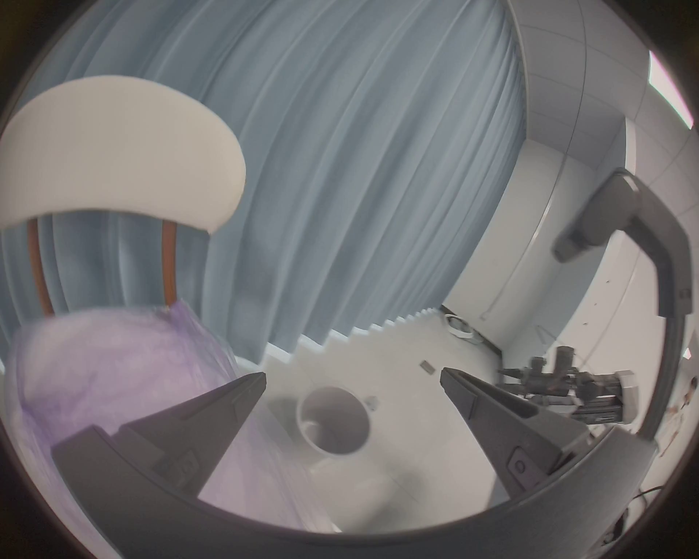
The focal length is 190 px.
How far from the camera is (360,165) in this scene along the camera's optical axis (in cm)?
52.8

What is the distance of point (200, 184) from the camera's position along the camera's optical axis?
0.187 m

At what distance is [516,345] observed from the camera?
1.560 metres

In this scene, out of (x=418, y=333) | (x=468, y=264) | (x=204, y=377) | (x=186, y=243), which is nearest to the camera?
(x=204, y=377)

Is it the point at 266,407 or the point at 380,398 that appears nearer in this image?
the point at 266,407

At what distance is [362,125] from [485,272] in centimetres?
224.6

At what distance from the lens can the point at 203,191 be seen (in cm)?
19.4

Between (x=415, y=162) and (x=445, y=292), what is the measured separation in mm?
1756

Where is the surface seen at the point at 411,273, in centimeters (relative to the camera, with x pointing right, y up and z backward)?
(41.8, 4.8, -122.4)

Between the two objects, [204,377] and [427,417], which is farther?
[427,417]

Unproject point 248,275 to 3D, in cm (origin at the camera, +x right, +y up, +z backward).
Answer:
(-30.2, 1.5, -52.4)

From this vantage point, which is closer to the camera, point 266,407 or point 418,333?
point 266,407

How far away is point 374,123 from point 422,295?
55.68 inches

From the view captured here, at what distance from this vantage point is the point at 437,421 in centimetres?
80.2

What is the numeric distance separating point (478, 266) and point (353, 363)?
197.2cm

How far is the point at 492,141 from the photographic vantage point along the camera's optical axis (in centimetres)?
96.0

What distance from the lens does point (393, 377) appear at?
995 mm

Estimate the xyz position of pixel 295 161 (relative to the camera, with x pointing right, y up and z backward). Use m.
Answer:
(-0.134, 0.299, -0.417)

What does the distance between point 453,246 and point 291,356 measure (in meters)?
1.443

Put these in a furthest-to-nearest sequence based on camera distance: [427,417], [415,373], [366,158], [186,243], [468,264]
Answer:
[468,264], [415,373], [427,417], [366,158], [186,243]

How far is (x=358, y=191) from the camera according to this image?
0.560m

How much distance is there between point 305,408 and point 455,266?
181.4cm

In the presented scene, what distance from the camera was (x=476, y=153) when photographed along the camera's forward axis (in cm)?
91.9
